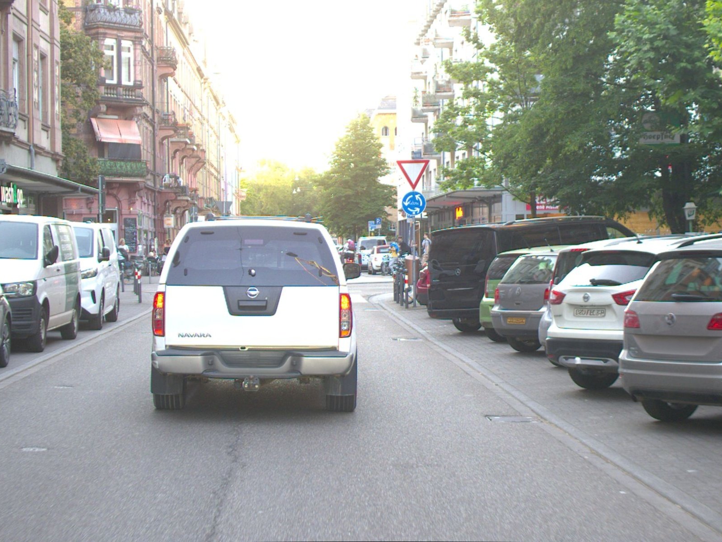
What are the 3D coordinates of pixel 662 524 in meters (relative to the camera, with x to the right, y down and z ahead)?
(1.71, 1.42, 8.77)

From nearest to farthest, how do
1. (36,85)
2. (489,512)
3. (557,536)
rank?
(557,536)
(489,512)
(36,85)

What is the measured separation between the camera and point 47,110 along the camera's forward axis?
43778mm

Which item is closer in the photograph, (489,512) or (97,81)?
(489,512)

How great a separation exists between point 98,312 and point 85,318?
3.85 ft

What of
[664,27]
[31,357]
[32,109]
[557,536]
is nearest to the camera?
[557,536]

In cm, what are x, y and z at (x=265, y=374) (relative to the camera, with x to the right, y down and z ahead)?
(-81, 86, 1301)

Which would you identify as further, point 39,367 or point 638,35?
point 638,35

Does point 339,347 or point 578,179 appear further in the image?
point 578,179

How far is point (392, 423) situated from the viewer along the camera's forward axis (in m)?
13.7

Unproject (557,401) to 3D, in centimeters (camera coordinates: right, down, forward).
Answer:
(201, 132, 1575)

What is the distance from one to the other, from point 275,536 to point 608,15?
28933 mm

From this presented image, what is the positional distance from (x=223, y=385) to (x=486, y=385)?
173 inches

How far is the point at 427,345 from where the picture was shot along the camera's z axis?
24694 millimetres

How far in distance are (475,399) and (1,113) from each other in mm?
23577

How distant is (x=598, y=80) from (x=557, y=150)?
7.06 feet

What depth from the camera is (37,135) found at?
4268cm

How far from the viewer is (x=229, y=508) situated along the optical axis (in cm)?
920

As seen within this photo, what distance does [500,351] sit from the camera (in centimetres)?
2256

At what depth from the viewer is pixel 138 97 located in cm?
7099

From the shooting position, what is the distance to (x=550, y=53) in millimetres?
43815

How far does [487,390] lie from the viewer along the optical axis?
16.9 m

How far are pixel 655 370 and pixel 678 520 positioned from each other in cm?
379
